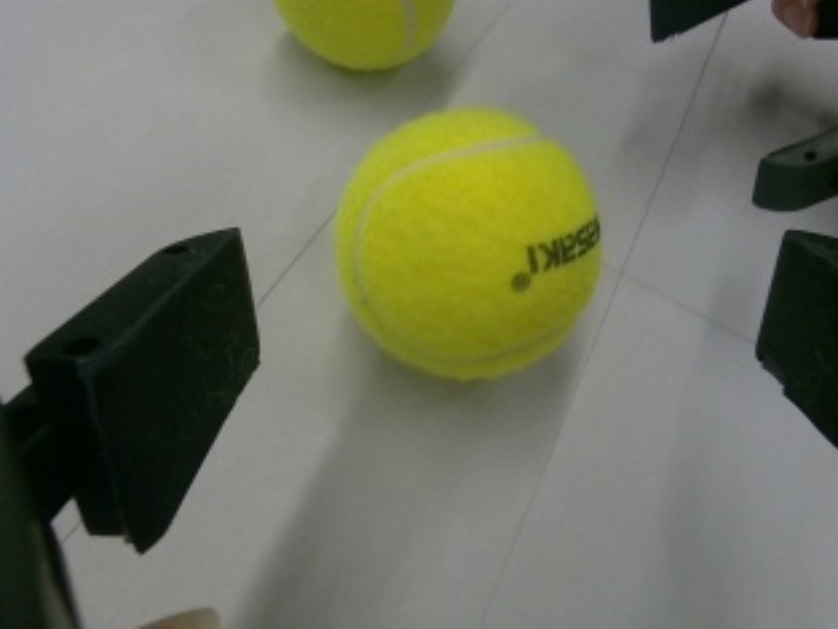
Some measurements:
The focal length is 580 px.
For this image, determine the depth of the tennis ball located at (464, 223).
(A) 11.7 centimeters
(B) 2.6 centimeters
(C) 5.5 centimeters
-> (A) 11.7 centimeters
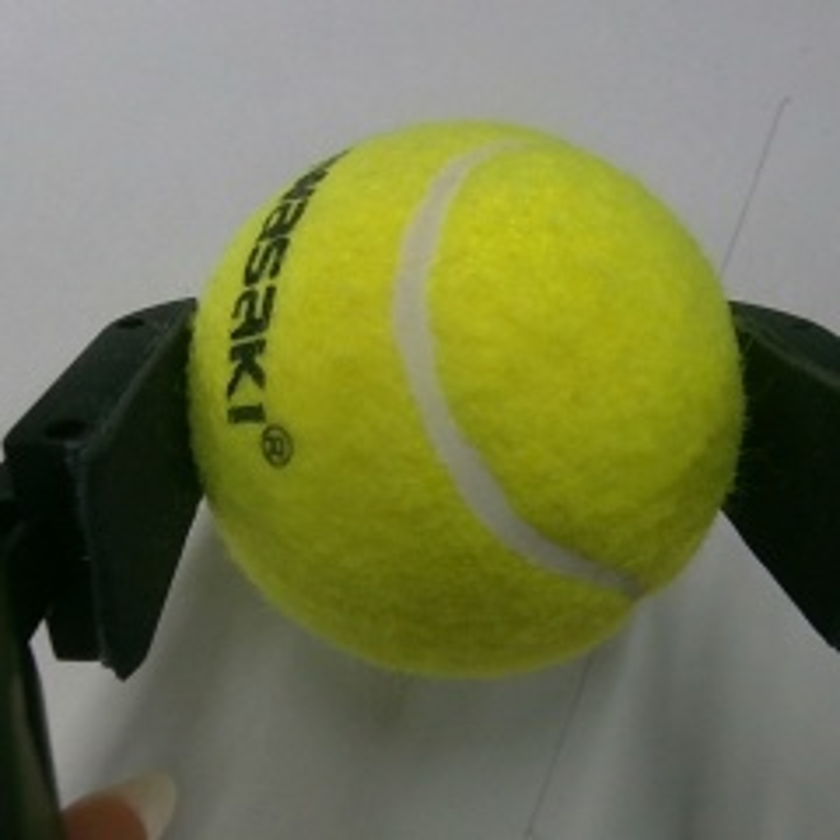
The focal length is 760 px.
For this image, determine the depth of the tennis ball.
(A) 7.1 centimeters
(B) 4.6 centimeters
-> (A) 7.1 centimeters
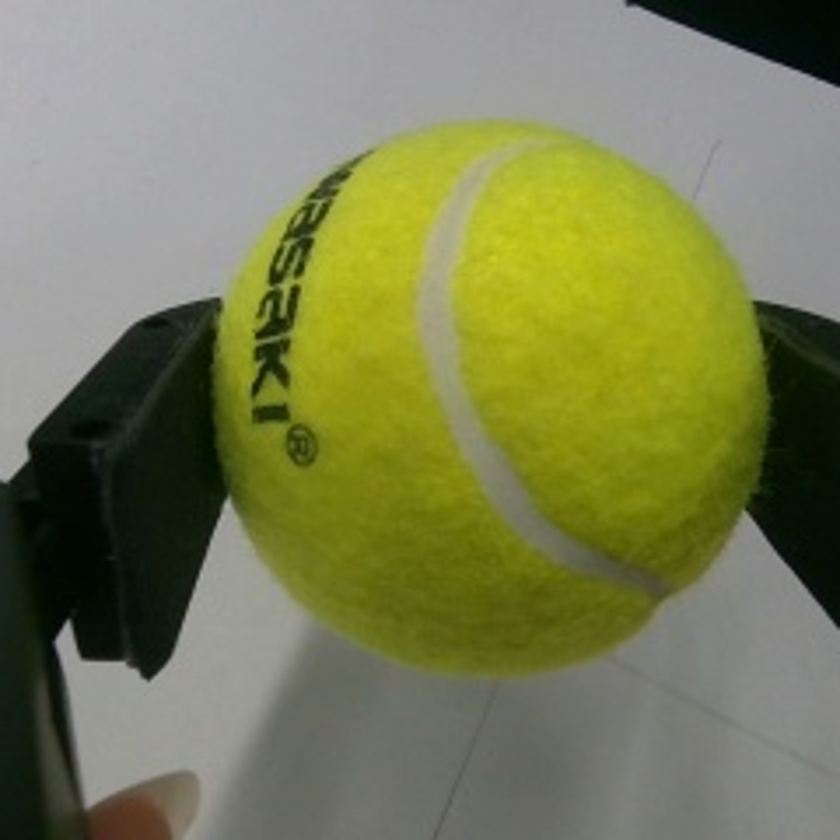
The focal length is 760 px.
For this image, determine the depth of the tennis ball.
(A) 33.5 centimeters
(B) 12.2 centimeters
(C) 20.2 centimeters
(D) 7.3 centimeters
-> (D) 7.3 centimeters
